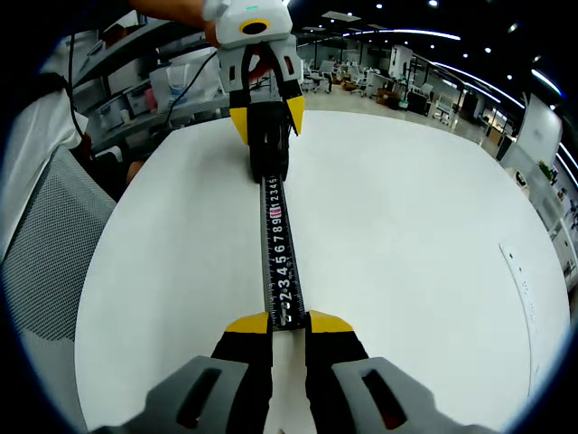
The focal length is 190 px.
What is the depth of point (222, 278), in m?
0.15
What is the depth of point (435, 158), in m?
0.31
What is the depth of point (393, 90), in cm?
337.4
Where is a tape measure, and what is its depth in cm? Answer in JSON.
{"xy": [284, 294], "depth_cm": 12.9}
